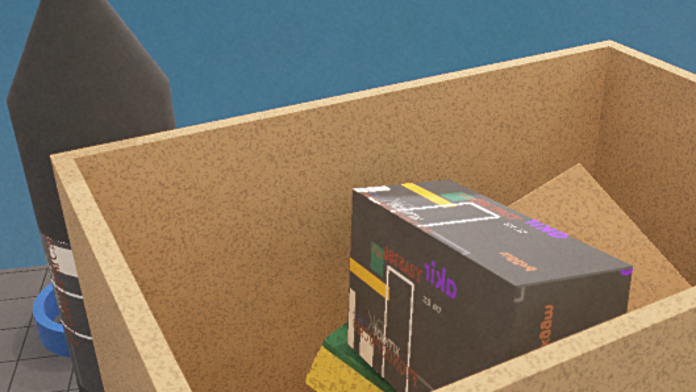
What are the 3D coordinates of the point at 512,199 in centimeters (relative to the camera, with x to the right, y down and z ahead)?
(11.9, 0.2, 59.3)

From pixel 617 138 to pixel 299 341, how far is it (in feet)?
0.88

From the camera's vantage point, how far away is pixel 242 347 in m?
0.54

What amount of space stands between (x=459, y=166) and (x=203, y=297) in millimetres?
188

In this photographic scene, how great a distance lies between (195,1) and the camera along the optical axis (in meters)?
0.96

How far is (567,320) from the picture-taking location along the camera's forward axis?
0.35m

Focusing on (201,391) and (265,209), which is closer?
(265,209)

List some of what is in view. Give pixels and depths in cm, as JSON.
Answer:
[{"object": "box", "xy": [466, 284], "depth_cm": 36.4}]

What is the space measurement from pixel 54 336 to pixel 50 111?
0.25 meters

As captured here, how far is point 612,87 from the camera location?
57.9 cm

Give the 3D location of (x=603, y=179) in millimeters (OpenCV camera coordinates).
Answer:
(191, -12, 612)

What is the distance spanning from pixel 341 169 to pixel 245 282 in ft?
0.30

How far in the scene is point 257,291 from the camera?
0.53 m

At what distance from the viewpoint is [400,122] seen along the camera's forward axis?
520 millimetres

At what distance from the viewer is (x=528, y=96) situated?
0.56 m

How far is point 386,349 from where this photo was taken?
1.453 feet
